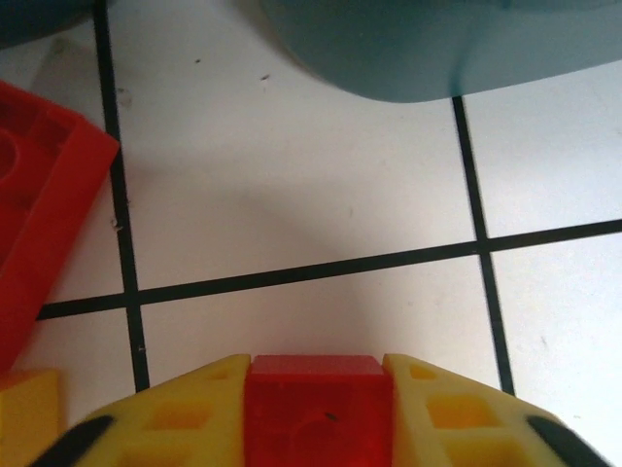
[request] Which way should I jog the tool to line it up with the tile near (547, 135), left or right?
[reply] right
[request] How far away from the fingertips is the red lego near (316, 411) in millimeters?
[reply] 12
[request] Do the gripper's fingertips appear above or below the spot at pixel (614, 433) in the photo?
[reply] above
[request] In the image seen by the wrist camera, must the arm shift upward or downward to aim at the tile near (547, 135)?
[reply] up
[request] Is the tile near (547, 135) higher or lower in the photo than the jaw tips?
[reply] higher
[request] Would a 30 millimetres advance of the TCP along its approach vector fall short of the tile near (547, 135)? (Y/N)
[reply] Y
